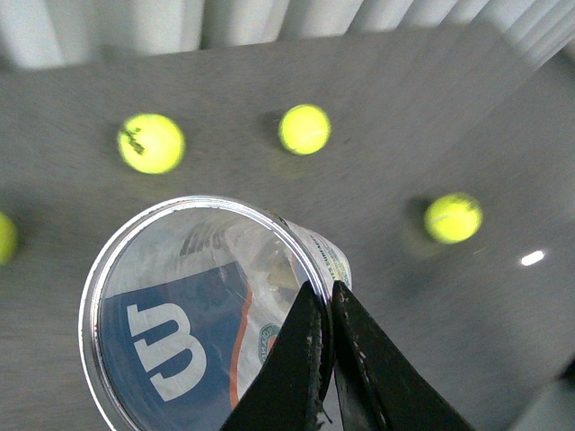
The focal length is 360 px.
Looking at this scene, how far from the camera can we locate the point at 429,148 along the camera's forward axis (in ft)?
1.94

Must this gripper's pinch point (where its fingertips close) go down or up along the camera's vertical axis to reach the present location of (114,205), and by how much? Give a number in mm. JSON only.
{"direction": "up", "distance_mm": 39}

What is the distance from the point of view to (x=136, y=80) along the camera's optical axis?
494 millimetres

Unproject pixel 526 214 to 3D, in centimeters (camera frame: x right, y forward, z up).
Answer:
(39.8, 59.2, 1.1)

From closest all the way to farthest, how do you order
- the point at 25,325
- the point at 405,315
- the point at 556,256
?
the point at 25,325, the point at 405,315, the point at 556,256

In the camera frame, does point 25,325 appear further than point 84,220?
No

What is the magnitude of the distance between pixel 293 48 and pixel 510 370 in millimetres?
582

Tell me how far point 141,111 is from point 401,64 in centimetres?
47.8

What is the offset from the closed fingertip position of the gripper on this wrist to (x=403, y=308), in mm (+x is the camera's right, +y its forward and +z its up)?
(139, 351, -89)

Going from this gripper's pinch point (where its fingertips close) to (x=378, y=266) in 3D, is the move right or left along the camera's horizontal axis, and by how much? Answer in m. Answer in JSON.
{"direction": "right", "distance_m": 0.111}

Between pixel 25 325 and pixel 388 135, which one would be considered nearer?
pixel 25 325

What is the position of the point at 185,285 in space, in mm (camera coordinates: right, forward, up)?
(-42, 147, -27)

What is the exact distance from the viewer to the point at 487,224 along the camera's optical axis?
55.5 cm

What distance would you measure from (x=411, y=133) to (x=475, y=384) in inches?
15.04

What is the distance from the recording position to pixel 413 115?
0.62 meters

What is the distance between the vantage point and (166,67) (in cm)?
51.8

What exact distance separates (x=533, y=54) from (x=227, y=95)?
76.0 cm

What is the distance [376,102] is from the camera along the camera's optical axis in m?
0.60

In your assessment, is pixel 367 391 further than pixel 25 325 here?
No

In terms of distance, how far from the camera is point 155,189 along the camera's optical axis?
430 millimetres

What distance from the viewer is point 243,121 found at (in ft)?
1.67

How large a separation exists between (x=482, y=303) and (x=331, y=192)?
0.26m

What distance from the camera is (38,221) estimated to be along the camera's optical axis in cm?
37.9

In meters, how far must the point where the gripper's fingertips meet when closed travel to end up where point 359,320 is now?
0.02

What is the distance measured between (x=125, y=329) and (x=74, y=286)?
0.28 meters

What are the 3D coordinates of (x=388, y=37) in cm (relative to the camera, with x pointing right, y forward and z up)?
(19.9, 69.9, 36.1)

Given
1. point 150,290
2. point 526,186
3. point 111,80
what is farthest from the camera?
point 526,186
